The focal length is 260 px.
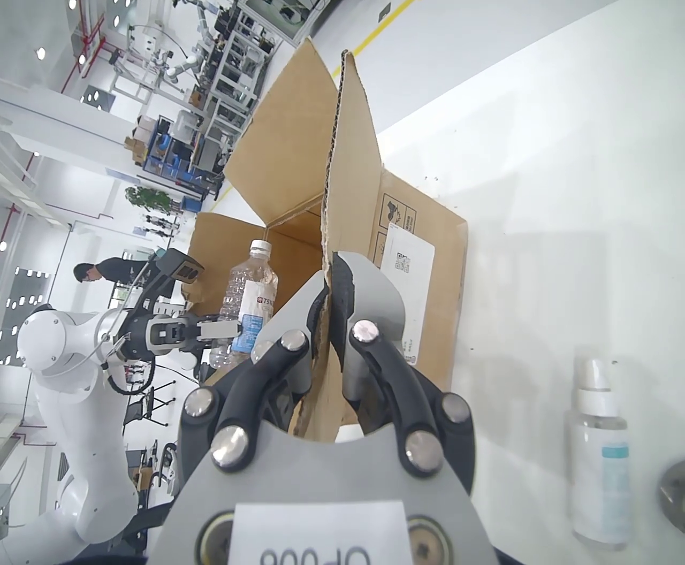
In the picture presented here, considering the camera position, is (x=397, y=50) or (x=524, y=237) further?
(x=397, y=50)

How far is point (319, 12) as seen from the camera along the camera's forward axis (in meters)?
2.679

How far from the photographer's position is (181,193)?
6.105m

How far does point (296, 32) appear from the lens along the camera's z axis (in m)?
2.970

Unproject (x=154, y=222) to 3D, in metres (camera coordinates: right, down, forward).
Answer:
(-4.579, -1.261, 6.499)

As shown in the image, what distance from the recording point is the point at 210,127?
4.704 meters

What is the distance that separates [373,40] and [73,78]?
7.168m

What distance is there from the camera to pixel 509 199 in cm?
29.6

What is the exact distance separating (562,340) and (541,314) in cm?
2.9

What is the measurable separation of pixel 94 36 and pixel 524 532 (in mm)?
8633

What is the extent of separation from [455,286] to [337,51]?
2970 millimetres

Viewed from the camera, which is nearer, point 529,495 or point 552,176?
point 529,495

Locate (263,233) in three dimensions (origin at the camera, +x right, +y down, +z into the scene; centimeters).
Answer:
(-12.9, -7.2, 47.7)

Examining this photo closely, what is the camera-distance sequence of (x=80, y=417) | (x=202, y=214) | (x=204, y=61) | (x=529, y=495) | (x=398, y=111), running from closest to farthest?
1. (x=529, y=495)
2. (x=80, y=417)
3. (x=202, y=214)
4. (x=398, y=111)
5. (x=204, y=61)

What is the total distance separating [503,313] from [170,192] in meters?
7.389

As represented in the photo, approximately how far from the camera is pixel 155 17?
4337 millimetres

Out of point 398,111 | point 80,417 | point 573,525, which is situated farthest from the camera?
point 398,111

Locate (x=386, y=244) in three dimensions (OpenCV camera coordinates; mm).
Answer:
(48, -24, 229)

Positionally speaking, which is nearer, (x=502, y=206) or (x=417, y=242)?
(x=417, y=242)

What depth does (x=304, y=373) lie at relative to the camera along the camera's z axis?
0.088 m

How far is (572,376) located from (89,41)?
863.9cm

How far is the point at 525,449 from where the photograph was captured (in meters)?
0.230

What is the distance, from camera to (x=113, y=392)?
350 mm
